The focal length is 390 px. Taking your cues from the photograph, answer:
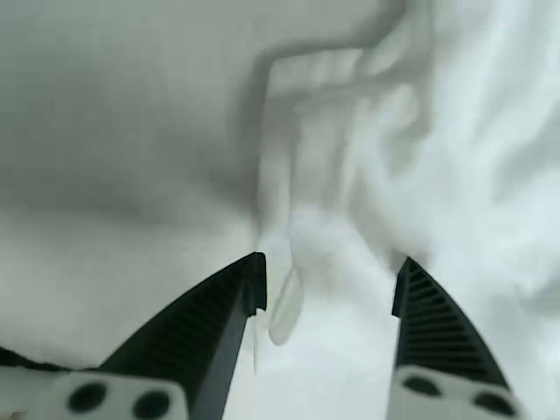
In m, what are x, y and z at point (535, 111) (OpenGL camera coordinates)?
(0.076, 0.031, -0.122)

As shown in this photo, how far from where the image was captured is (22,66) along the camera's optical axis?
4.42 inches

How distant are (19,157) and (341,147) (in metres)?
0.099

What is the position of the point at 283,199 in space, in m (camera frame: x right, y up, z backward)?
(-0.002, 0.003, -0.130)

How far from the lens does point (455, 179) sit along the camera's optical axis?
13.0 centimetres

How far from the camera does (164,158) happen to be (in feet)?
0.406

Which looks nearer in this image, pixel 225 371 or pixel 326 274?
pixel 225 371

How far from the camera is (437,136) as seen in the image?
0.406ft

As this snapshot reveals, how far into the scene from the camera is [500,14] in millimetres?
113

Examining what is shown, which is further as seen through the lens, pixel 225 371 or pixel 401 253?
pixel 401 253

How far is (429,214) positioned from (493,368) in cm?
6.1

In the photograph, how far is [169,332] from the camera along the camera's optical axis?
93mm

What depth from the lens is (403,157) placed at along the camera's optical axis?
0.412 feet

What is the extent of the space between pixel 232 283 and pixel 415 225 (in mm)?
65

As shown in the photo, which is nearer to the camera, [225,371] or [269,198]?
[225,371]

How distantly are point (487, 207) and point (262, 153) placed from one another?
0.256 feet

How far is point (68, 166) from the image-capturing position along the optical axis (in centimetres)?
12.3

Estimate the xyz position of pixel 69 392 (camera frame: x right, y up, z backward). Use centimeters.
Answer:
(-3.9, -3.3, -7.1)

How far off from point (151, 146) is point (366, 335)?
0.337 feet

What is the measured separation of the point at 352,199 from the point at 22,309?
0.400 feet

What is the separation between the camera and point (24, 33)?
10.9cm
